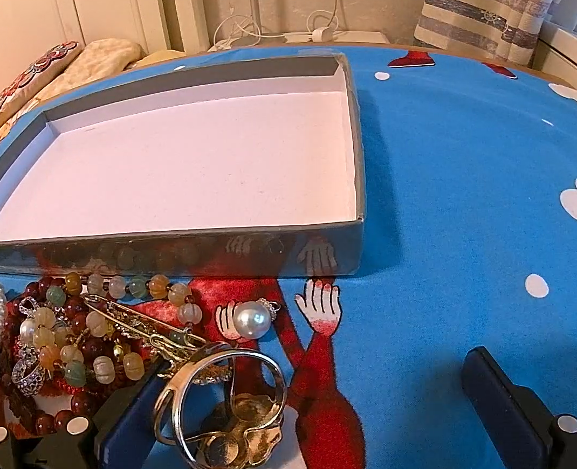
Operator: For this image, determine the depth of the spot at <166, 442>.
Robot: 8.1 centimeters
Operator: Using depth, how far is the spot at <419, 11> from the spot at <166, 442>?
Robot: 110.4 centimeters
Operator: Using depth, how far is the spot at <550, 340> from the spot at <124, 405>?
Robot: 15.5 centimeters
Operator: Please give distance of the spot at <206, 221> from the spot at <182, 66>.
Robot: 24.0 centimeters
Operator: Depth reading at the spot at <550, 340>?
Robot: 9.9 centimeters
Operator: The spot at <419, 11>: more than 40 centimeters from the lens or not? (Y/N)
Robot: Y
